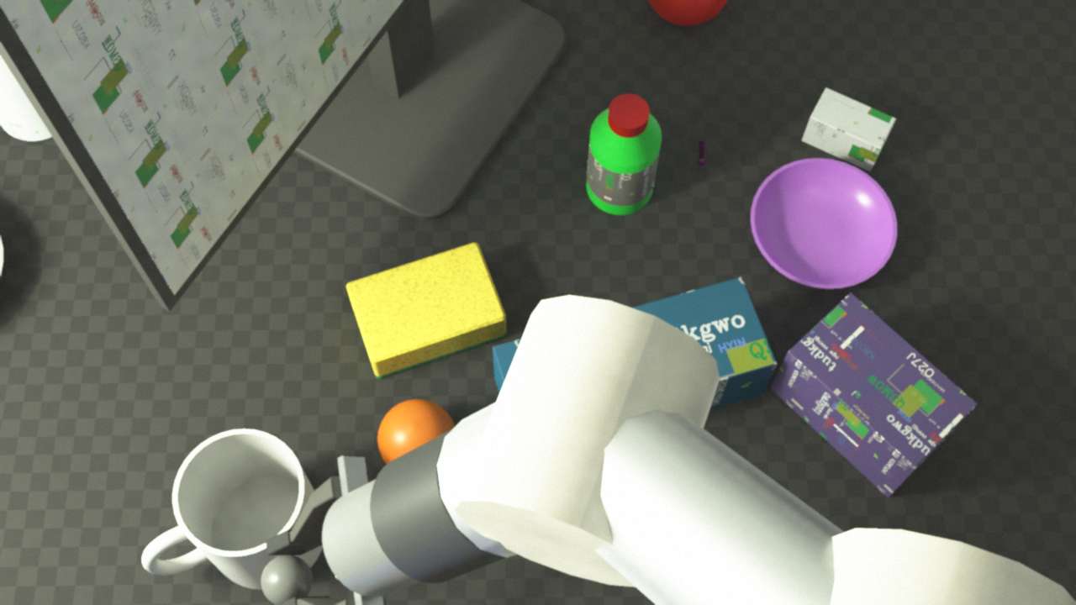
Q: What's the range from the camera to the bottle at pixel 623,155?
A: In camera coordinates, the bottle at pixel 623,155 has a depth of 99.5 centimeters.
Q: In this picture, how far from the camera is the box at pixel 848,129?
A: Relative to the camera, the box at pixel 848,129 sits at a depth of 106.1 centimeters.
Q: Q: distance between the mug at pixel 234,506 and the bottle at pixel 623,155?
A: Taking depth into account, the mug at pixel 234,506 and the bottle at pixel 623,155 are 38.4 centimeters apart.
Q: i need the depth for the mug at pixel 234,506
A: In this image, the depth of the mug at pixel 234,506 is roughly 97.0 centimeters.
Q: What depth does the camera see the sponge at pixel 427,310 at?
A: The range from the camera to the sponge at pixel 427,310 is 99.4 centimeters.
